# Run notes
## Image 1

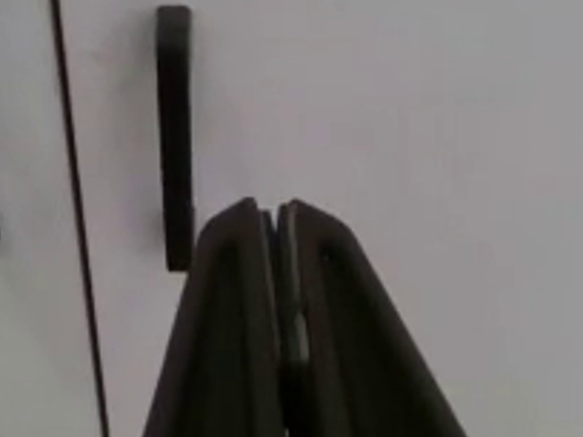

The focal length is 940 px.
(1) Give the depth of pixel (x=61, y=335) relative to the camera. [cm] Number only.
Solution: 41.7
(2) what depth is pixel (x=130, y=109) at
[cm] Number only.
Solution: 35.1
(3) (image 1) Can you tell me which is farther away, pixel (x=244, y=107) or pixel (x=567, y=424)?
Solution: pixel (x=567, y=424)
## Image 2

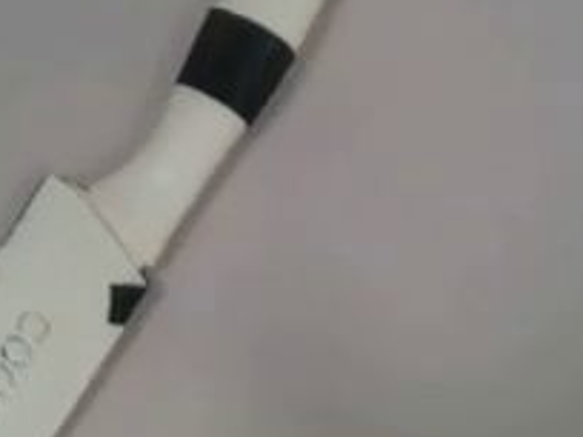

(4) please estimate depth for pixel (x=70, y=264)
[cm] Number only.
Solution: 23.5
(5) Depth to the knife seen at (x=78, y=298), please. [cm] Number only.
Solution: 23.5
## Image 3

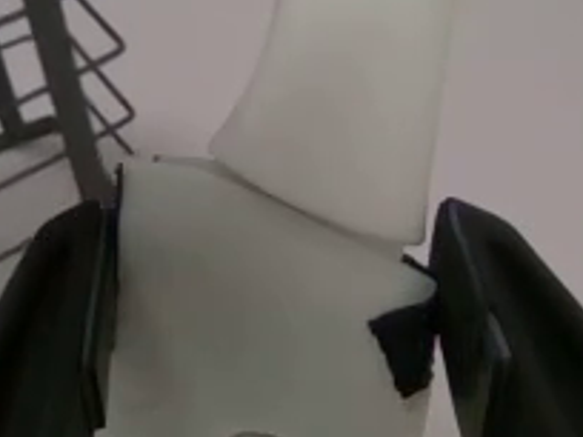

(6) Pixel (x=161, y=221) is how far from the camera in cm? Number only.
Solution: 11.4
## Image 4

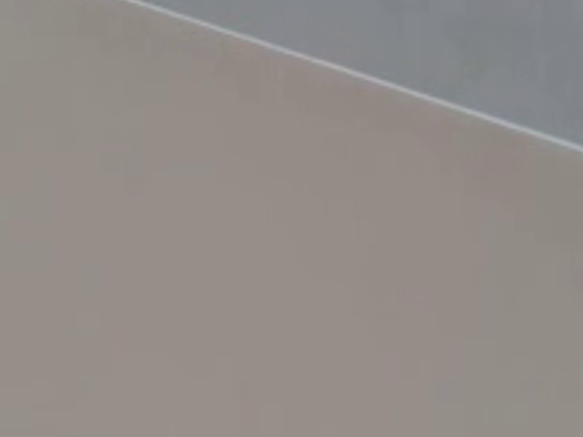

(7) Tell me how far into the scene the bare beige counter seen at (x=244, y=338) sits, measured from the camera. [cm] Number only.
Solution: 39.5
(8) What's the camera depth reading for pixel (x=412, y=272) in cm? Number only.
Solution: 45.5
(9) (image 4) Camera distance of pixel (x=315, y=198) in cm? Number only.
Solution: 47.6
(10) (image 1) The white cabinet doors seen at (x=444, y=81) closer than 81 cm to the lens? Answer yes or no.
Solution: yes
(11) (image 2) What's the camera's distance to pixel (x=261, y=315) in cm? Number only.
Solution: 24.0
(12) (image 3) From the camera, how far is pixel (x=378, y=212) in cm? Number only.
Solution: 11.4
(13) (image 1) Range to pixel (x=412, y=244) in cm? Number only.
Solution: 40.3
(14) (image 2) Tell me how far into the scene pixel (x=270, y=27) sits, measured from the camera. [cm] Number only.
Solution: 24.1
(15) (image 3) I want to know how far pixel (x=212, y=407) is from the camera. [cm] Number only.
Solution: 11.7
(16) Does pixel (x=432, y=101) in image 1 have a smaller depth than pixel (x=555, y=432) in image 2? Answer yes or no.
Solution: no
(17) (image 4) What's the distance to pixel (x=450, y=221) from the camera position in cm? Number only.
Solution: 49.3
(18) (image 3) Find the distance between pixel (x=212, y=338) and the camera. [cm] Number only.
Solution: 11.5
